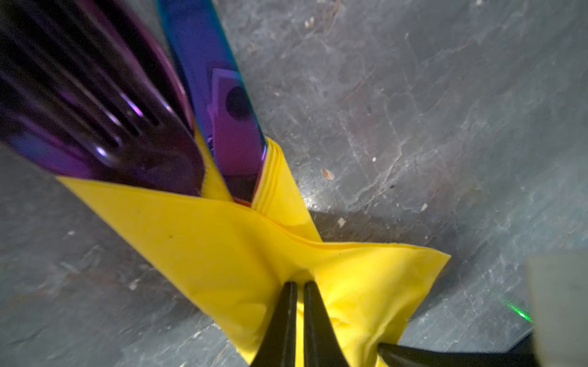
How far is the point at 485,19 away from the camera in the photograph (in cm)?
9.6

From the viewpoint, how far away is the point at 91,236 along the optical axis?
6.8 centimetres

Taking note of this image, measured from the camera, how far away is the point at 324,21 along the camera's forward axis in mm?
74

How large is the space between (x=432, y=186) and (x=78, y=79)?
0.149m

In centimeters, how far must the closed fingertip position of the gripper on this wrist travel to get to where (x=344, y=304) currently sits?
2.9

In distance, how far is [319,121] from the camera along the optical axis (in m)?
0.083

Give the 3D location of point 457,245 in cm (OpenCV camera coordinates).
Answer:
(10.7, 4.3, 13.7)

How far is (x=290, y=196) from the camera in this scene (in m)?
0.085

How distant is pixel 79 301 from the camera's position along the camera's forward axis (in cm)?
7.3

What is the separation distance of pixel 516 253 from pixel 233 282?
220mm

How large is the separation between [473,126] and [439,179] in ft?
0.106

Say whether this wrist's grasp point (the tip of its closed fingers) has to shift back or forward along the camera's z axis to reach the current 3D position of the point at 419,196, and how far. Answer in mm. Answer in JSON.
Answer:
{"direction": "forward", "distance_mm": 19}

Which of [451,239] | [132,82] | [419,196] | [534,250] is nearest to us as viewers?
[132,82]

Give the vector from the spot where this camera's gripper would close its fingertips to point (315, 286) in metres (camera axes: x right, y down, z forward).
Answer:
(0.008, -0.006, -0.004)

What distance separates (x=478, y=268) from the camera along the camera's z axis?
0.502 feet

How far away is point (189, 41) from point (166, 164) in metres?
0.036

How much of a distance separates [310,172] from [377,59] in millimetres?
51

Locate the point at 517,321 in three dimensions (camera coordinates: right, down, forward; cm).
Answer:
(21.8, 13.5, 20.4)

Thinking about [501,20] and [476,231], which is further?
[476,231]

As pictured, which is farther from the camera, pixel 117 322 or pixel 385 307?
pixel 385 307

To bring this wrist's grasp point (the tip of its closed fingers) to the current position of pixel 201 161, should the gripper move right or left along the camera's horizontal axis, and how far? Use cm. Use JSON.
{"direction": "left", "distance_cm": 3.2}

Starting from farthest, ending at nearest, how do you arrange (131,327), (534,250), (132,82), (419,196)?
(534,250)
(419,196)
(131,327)
(132,82)

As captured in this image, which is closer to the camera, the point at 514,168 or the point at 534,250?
the point at 514,168

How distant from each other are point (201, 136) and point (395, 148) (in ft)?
0.277

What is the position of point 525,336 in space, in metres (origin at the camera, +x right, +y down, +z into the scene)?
(0.245, 0.161, 0.221)

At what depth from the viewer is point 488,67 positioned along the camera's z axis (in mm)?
104

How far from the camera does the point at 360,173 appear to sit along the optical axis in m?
0.096
